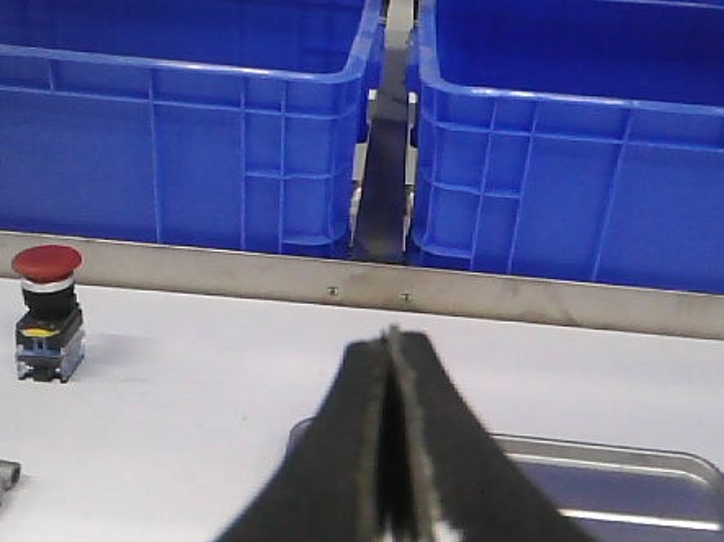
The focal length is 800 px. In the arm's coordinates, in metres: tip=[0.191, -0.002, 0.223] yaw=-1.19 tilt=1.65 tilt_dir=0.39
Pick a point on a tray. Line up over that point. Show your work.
Tray: at (641, 498)
Going straight down, the gripper lands: below the image
Offset right in the image ≈ 0.143 m
Offset up in the image ≈ 0.258 m
Image right, in the arm's axes = (cos(yaw), sin(yaw)) = (cos(-1.19), sin(-1.19)) = (0.372, -0.928)
Image up, in the arm's axes = (-sin(yaw), cos(yaw)) = (0.928, 0.372)
Move = offset right * image right + offset up * image up = 0.143 * (0.372, -0.928) + 0.258 * (0.928, 0.372) = (0.293, -0.037) m
New position = tip + move = (0.191, -0.002) + (0.293, -0.037) = (0.484, -0.039) m
Length of the move = sqrt(0.293^2 + (-0.037)^2) = 0.295 m
Lined up already (within 0.02 m)? 0.295 >= 0.02, so no
